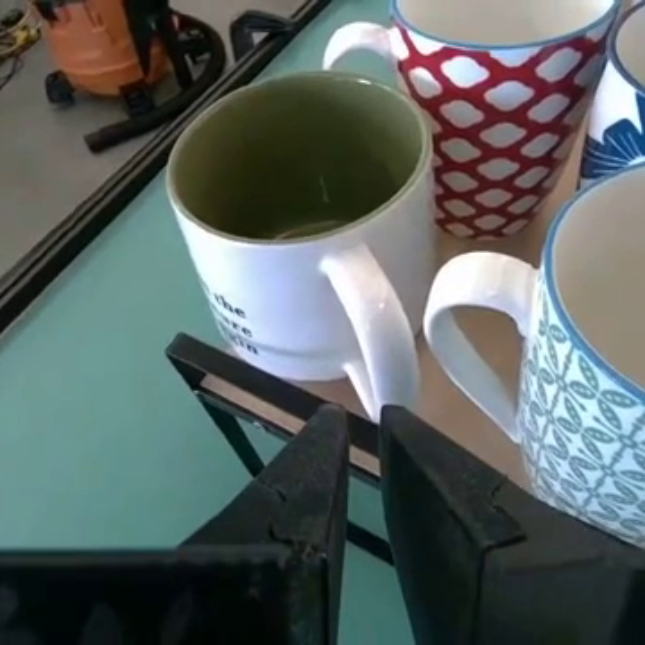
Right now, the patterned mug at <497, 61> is 146 mm from the gripper tips.
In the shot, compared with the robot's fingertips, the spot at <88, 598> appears lower.
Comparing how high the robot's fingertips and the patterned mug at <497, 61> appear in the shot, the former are lower.
